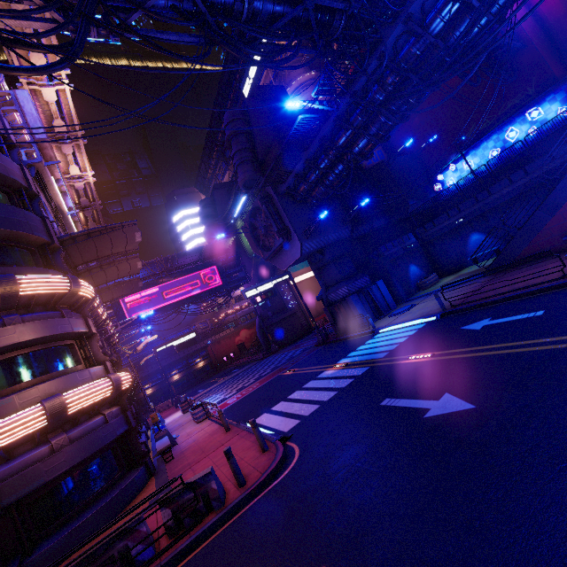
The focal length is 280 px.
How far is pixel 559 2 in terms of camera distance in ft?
71.3

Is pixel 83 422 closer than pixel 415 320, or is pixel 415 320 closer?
pixel 83 422

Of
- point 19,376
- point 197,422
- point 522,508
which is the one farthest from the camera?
point 197,422

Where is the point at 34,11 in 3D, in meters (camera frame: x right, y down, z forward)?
(-6.37, -6.96, 7.24)

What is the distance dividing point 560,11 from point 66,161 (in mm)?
41660

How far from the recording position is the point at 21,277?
10461mm

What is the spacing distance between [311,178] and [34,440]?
773 inches

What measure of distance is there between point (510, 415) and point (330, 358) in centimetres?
1334

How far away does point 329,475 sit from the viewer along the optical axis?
6688mm

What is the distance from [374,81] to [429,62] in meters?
3.16

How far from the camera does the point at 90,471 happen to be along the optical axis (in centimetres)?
1062

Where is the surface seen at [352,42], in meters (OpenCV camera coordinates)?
(2.89, -10.11, 11.91)

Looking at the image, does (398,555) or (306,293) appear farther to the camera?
(306,293)

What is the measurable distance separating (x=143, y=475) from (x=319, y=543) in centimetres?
1012

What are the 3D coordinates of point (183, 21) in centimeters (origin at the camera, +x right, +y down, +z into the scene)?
(-314, -826, 895)

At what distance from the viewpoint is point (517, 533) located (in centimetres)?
361

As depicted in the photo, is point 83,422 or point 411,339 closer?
point 83,422

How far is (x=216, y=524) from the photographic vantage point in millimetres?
6816

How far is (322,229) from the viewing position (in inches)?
896

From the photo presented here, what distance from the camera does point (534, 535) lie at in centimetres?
350

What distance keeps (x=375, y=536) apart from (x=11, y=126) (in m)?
22.8

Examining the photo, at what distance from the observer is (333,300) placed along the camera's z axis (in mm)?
24828

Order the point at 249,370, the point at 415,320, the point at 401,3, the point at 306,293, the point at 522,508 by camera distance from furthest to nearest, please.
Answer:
the point at 306,293, the point at 249,370, the point at 415,320, the point at 401,3, the point at 522,508
